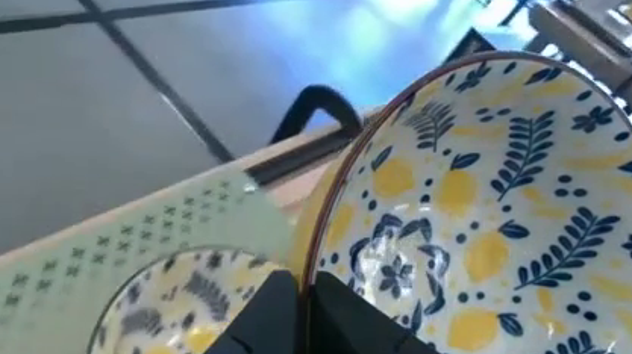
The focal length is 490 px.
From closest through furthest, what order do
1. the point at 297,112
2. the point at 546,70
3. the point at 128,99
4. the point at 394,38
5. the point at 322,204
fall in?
the point at 322,204 < the point at 546,70 < the point at 297,112 < the point at 128,99 < the point at 394,38

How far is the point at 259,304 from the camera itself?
85mm

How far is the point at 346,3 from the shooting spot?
315.9cm

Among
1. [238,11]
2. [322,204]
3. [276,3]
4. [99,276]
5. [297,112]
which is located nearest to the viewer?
[322,204]

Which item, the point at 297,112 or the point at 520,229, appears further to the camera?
the point at 297,112

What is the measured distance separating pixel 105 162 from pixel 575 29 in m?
1.535

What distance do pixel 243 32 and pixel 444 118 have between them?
7.765ft

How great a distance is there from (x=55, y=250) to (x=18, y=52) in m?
1.705

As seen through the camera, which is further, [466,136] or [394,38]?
[394,38]

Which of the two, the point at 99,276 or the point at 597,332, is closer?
the point at 597,332

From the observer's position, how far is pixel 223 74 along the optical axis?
6.822 feet

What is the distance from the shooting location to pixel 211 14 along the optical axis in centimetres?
235.5

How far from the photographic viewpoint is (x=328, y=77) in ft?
8.064

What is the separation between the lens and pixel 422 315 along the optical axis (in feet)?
0.492

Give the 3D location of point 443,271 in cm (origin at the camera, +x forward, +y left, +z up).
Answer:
(15.6, -3.9, -3.0)

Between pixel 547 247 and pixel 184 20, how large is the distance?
2281 millimetres

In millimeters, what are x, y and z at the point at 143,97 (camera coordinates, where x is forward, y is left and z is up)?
(1761, 634, 292)

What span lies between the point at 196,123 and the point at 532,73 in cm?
174.1

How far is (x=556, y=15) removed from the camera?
1.722m

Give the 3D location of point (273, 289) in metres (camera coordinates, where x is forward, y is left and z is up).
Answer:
(0.093, 0.008, -0.022)

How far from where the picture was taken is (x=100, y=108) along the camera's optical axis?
1.627 m

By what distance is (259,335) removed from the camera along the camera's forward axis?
0.237 ft

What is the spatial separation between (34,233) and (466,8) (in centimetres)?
384.2
